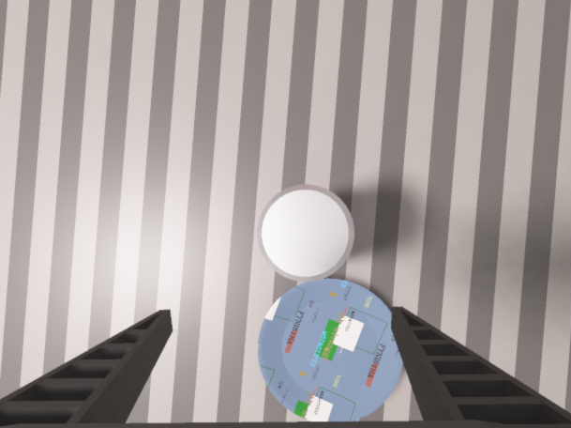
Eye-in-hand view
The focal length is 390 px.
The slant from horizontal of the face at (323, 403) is 20 deg.
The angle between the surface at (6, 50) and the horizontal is 0 deg.
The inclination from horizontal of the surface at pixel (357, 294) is 21 deg.
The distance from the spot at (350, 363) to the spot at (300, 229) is 0.181 m.
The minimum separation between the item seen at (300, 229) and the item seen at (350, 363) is 0.013 m.
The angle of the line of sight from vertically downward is 7 deg.
